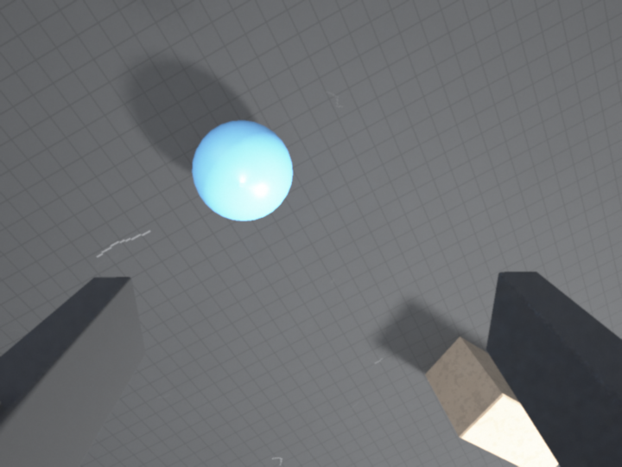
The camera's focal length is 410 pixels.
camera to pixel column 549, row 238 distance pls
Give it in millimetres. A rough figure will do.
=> 223 mm.
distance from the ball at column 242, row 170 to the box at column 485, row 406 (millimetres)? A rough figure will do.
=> 163 mm.
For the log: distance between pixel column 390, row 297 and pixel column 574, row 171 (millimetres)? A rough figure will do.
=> 113 mm.
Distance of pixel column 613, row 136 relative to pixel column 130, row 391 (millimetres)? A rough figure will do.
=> 284 mm.
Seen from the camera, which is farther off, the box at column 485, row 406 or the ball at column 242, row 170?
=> The box.
